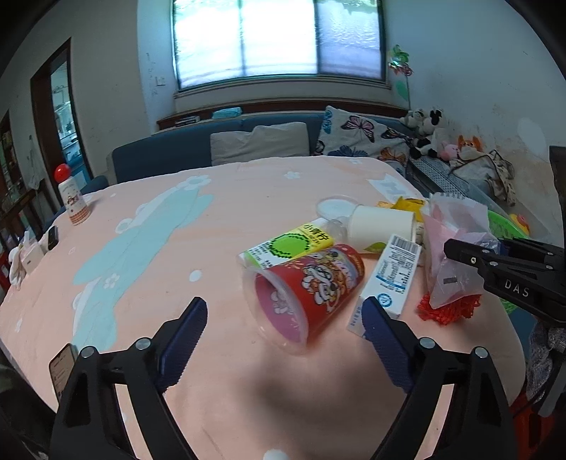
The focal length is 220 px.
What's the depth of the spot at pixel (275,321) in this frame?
~22.8 cm

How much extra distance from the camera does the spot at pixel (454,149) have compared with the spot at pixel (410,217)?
~65.5 cm

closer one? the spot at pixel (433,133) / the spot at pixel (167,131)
The spot at pixel (433,133)

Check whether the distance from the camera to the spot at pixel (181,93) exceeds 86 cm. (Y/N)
Y

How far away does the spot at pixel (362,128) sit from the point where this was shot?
~111.3 cm

